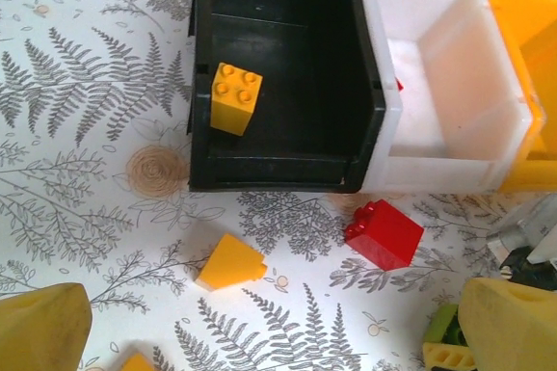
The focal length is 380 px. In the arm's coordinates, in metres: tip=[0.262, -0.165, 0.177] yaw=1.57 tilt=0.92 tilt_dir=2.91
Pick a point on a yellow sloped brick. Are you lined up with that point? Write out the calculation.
Yellow sloped brick: at (231, 263)
Going straight down, the gripper lands at: (200, 319)
Offset right in the picture ≈ 0.013 m
Offset up in the picture ≈ 0.031 m
Picture right, in the arm's axes = (cos(yaw), sin(yaw)) = (cos(1.57), sin(1.57)) = (0.001, 1.000)
Picture up, in the arm's axes = (-sin(yaw), cos(yaw)) = (-1.000, 0.001)
Move = offset right × picture right + offset up × picture up = 0.013 × (0.001, 1.000) + 0.031 × (-1.000, 0.001) = (-0.031, 0.013) m
Target = tip + move = (0.262, -0.165) + (-0.031, 0.013) = (0.231, -0.152) m
Distance to move = √((-0.031)² + 0.013²) = 0.034 m
Lined up (within 0.02 m)? 0.034 ≥ 0.02, so no
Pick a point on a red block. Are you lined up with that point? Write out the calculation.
Red block: at (384, 233)
Going straight down, the gripper lands at: (200, 319)
Offset right in the picture ≈ 0.118 m
Offset up in the picture ≈ 0.054 m
Picture right, in the arm's axes = (cos(yaw), sin(yaw)) = (cos(1.57), sin(1.57)) = (0.001, 1.000)
Picture up, in the arm's axes = (-sin(yaw), cos(yaw)) = (-1.000, 0.001)
Move = offset right × picture right + offset up × picture up = 0.118 × (0.001, 1.000) + 0.054 × (-1.000, 0.001) = (-0.054, 0.118) m
Target = tip + move = (0.262, -0.165) + (-0.054, 0.118) = (0.208, -0.047) m
Distance to move = √((-0.054)² + 0.118²) = 0.130 m
Lined up (within 0.02 m)? 0.130 ≥ 0.02, so no
